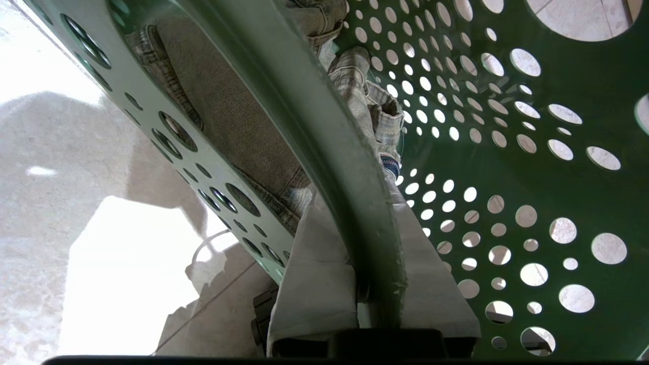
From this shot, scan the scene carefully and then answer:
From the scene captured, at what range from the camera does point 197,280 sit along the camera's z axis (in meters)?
0.461

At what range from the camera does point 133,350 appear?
0.441 meters

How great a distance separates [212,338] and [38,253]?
24.2 centimetres

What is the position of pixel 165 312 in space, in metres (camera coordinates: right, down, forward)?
(-0.218, 0.173, 0.450)

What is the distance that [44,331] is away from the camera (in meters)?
0.399

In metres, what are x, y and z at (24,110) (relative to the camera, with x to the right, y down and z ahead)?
(-0.333, -0.084, 0.364)

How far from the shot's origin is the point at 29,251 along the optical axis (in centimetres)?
38.3

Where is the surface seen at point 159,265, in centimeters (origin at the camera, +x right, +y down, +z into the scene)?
(-22.1, 10.6, 44.1)

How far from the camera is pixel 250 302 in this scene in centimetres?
49.2

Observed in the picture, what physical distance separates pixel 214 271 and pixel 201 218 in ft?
0.260

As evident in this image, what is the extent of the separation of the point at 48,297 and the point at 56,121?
0.695 ft

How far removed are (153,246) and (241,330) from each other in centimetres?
17.9

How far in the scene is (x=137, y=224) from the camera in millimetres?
424

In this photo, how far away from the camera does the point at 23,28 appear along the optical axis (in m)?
0.352

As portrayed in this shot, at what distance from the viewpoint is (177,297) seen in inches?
17.83

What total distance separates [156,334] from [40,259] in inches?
6.66

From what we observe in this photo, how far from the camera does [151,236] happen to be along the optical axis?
17.00 inches

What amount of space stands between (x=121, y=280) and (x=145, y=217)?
0.086 m
